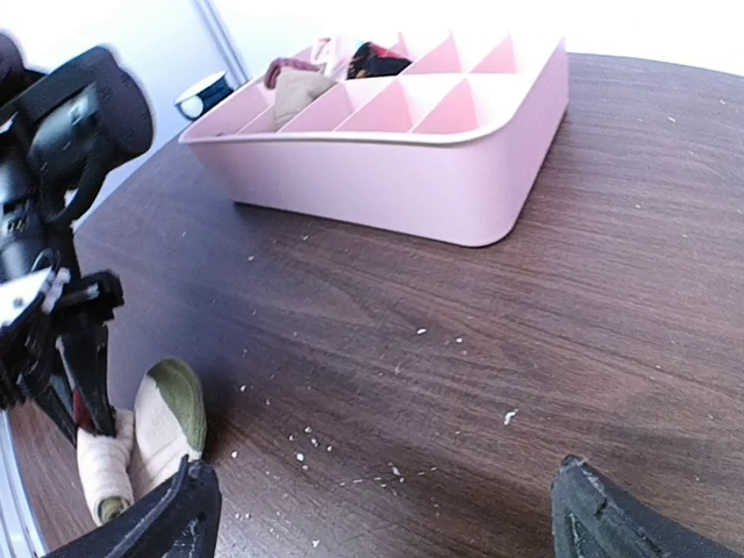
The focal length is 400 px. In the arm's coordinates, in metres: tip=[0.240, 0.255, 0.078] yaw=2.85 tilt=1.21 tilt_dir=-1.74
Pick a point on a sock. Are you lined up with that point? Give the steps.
Sock: at (105, 456)
Spot straight below the gripper: (437, 522)
Error right in the image ≈ -0.177 m
Error up in the image ≈ 0.023 m
Image right, in the arm's axes = (cos(yaw), sin(yaw)) = (cos(2.85), sin(2.85)) = (-0.958, 0.287)
Image up, in the arm's axes = (-sin(yaw), cos(yaw)) = (-0.287, -0.958)
Move = error right × image right + error up × image up = -0.177 × (-0.958, 0.287) + 0.023 × (-0.287, -0.958) = (0.163, -0.073) m
Goal = tip + move = (0.240, 0.255) + (0.163, -0.073) = (0.403, 0.182) m
Distance to move = √(0.163² + (-0.073)²) = 0.179 m
Lined up (within 0.02 m)? 0.179 ≥ 0.02, so no
